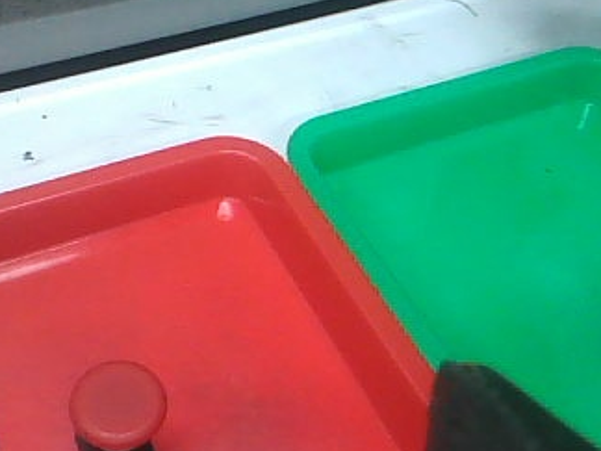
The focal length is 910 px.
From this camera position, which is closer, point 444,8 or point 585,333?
point 585,333

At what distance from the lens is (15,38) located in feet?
1.814

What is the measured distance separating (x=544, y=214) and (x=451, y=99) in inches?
3.58

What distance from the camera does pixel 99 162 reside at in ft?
1.775

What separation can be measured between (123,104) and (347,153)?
148mm

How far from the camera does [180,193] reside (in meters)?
0.515

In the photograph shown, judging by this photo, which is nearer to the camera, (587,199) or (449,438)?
(449,438)

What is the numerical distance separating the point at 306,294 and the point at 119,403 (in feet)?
0.522

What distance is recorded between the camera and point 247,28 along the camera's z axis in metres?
0.644

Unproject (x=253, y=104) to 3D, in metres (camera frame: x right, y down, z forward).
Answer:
(-0.031, -0.079, 0.592)

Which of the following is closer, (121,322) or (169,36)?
(121,322)

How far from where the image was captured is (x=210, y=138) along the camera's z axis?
52.3cm

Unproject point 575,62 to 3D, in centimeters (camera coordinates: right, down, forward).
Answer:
(18.1, -10.8, 62.3)

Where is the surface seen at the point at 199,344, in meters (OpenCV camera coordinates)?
(-0.052, 0.061, 0.463)

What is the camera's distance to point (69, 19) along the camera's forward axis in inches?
22.15

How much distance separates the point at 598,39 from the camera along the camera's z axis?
2.244 ft

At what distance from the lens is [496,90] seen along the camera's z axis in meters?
0.597

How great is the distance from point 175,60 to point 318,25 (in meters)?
0.112

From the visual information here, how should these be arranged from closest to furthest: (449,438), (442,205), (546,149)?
(449,438)
(442,205)
(546,149)

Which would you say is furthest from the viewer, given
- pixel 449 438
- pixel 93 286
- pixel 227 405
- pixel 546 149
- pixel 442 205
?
pixel 546 149

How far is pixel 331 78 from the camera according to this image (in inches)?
24.35

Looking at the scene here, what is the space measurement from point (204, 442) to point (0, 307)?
129 mm

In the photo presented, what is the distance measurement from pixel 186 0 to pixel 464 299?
0.266 metres
